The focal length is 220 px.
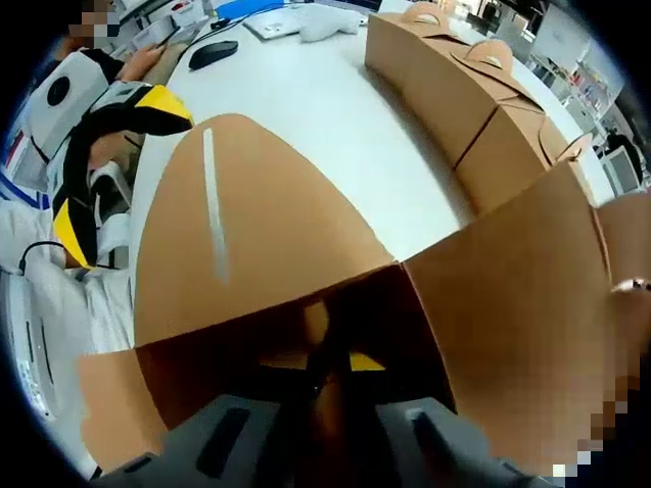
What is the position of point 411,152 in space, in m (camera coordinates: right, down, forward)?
(0.073, -0.078, 0.162)

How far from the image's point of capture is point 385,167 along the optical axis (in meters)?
0.158

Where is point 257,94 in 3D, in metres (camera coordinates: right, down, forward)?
(-0.079, -0.172, 0.194)

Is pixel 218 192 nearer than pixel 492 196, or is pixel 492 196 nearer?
pixel 218 192

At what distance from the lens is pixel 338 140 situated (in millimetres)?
167

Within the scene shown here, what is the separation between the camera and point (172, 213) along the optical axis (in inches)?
2.60

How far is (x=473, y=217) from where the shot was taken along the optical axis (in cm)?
14.3

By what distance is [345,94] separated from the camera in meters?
0.187

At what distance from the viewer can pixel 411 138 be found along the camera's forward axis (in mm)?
167

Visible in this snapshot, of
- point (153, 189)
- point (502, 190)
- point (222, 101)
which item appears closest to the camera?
point (502, 190)

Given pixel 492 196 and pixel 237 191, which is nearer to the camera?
pixel 237 191

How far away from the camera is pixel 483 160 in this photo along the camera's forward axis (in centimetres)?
11.4

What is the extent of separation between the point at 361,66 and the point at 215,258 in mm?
287

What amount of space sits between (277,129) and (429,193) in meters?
0.143

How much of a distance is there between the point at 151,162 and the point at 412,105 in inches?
11.51

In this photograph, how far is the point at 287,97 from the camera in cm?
18.9

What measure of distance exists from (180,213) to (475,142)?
7.11 inches

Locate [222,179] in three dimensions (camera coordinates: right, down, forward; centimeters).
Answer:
(-3.9, -2.4, 7.1)

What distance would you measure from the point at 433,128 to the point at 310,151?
113 millimetres

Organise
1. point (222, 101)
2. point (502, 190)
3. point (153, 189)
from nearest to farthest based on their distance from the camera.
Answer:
point (502, 190) → point (153, 189) → point (222, 101)

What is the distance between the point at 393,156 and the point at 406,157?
1.1 cm

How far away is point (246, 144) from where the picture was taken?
7.6cm

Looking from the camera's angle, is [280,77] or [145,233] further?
[280,77]
